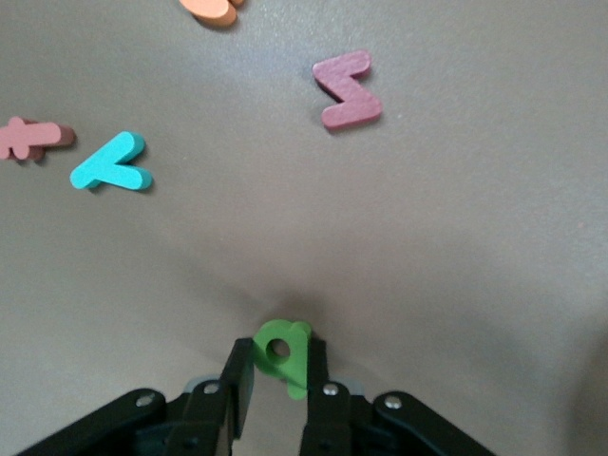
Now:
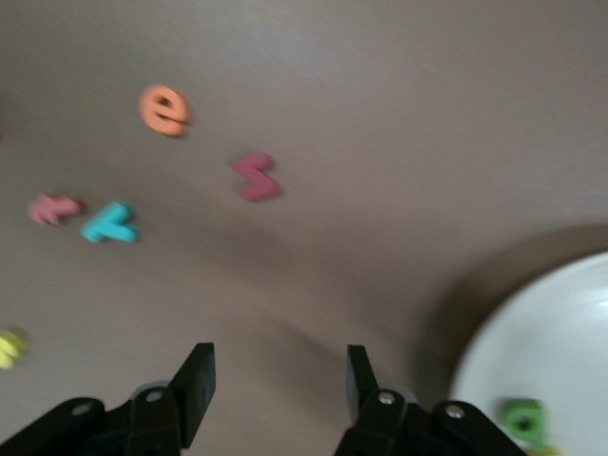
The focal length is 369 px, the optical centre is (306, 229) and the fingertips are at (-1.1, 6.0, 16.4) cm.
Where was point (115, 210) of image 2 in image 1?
[120, 144]
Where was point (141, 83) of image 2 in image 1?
out of view
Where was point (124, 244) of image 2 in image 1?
[127, 195]
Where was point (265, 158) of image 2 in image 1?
[365, 58]
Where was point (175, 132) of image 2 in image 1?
[225, 18]
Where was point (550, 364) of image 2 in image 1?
out of view
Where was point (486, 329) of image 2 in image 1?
out of view
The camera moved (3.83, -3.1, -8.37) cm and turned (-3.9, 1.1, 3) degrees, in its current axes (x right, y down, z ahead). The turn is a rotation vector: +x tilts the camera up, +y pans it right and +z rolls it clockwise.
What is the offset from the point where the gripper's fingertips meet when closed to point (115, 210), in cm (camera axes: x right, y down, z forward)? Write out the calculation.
Same point in image 1: (120, 144)
Lens distortion: small
Without the rotation = (120, 144) rotated by (3.9, -1.1, -3) degrees = (103, 126)
Parallax in y = 126 - 210 = -84 px
Pixels from centre = 126 - 229 = -103 px
Depth = (focal length × move down - pixels from centre × move ahead) / parallax = (369 × (-3.1) - (-103) × (-8.37)) / (-84) = (-1143.9 - 862.11) / (-84) = -2006.01 / (-84) = 23.9 cm
Right of the camera = (x - centre x) × depth / focal length = (115 - 306) × 23.9 / 369 = -12.4 cm
Down from the camera = (y - centre y) × depth / focal length = (210 - 229) × 23.9 / 369 = -1.2 cm
Offset = (right, down, depth) - fingertips = (-12.4, -1.2, 23.9) - (-1.1, 6.0, 16.4) = (-11.3, -7.2, 7.5) cm
Between the fingers? no
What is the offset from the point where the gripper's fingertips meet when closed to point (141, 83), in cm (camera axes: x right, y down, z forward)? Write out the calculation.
Same point in image 1: out of view, so can't triangulate
Estimated depth ≈ 21.8 cm
Right of the camera ≈ -9.9 cm
Down from the camera ≈ -8.7 cm
Offset = (right, down, depth) - fingertips = (-9.9, -8.7, 21.8) - (-1.1, 6.0, 16.4) = (-8.8, -14.7, 5.4) cm
Between the fingers? no
